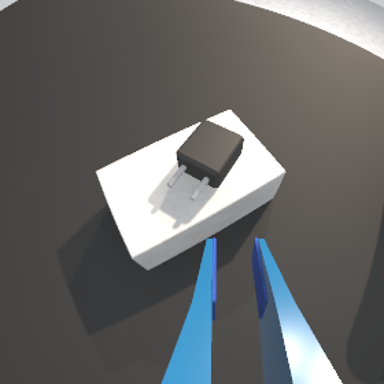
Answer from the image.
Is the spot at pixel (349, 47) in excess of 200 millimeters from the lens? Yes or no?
yes
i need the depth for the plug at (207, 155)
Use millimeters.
168 millimeters
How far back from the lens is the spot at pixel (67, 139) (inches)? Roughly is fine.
11 inches
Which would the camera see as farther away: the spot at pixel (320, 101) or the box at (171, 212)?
the spot at pixel (320, 101)
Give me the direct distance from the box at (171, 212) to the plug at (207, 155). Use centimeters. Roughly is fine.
5 centimeters
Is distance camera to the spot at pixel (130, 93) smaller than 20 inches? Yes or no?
yes
